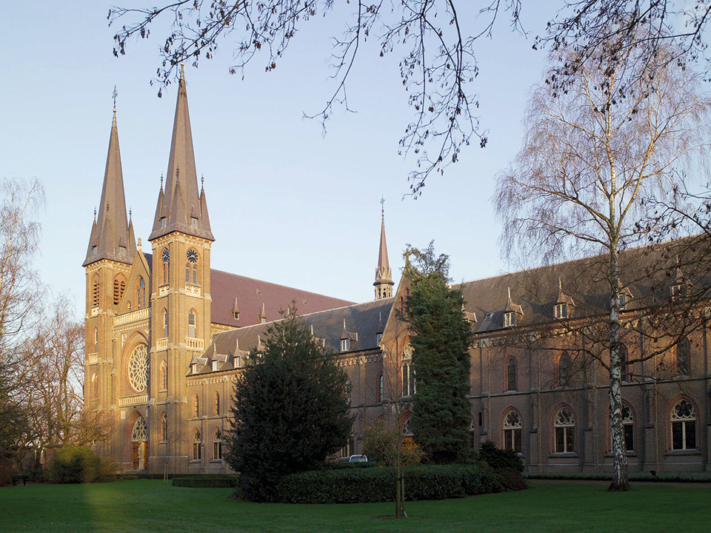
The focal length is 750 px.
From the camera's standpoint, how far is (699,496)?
22.9 m

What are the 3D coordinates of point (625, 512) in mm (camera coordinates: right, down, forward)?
(6980, 6369, 19481)

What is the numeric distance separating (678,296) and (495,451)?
71.9ft

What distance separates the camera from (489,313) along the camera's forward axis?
150 ft

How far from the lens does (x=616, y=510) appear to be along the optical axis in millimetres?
20137

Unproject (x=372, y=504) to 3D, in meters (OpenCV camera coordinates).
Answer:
(0.56, 8.06, 25.47)

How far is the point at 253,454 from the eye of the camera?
27.1m

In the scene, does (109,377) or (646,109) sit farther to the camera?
(109,377)

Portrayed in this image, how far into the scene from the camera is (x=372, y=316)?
181ft

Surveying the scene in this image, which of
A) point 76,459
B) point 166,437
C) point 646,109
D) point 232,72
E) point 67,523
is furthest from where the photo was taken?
point 166,437

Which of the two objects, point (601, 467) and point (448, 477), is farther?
point (601, 467)

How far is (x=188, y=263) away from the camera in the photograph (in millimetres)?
65193

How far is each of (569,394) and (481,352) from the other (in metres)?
6.13

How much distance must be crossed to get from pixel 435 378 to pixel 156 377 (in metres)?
38.1

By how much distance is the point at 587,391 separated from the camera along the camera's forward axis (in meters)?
39.2

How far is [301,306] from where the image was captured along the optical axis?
249 feet

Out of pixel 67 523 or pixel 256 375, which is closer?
pixel 67 523

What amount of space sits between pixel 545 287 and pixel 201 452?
40.5 meters

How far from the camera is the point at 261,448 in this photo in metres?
26.8

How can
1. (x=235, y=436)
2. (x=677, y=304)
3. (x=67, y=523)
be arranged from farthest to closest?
(x=235, y=436) > (x=67, y=523) > (x=677, y=304)

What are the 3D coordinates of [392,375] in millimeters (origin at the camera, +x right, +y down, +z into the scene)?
(2342, 6987, 48103)

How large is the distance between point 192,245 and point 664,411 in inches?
1658

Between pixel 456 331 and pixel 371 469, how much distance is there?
9.04 m
